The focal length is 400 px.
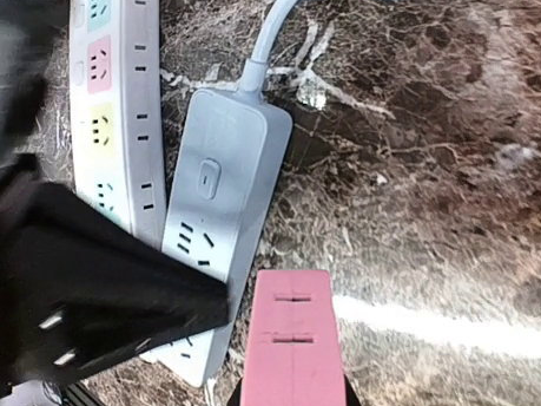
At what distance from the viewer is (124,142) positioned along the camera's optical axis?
225 millimetres

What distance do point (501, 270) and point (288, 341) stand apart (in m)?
0.107

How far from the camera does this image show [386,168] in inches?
6.30

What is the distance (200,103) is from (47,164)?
294mm

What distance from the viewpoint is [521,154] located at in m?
0.125

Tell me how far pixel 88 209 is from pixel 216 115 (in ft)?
0.226

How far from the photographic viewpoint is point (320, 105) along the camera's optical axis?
17.4 cm

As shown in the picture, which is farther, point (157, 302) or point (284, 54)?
point (284, 54)

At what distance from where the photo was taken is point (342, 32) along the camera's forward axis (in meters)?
0.160

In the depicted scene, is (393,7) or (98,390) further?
(98,390)

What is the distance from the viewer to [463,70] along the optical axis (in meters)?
0.132

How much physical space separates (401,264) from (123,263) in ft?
0.361

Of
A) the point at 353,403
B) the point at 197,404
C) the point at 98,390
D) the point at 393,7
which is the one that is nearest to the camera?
the point at 353,403

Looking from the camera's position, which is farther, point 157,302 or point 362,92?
point 362,92

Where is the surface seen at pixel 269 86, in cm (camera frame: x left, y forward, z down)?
(0.1, 18.9, -5.6)

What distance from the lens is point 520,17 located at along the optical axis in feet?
0.376

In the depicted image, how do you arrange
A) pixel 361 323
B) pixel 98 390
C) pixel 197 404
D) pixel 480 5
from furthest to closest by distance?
pixel 98 390 > pixel 197 404 > pixel 361 323 > pixel 480 5

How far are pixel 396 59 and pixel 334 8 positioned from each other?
0.038 m

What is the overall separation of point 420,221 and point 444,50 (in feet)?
0.224

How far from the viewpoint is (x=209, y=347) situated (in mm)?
215

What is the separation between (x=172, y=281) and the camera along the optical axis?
135mm

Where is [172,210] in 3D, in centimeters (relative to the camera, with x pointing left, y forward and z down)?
(5.0, 20.1, 0.4)

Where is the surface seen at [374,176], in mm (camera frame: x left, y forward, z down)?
(-43, 164, -11)
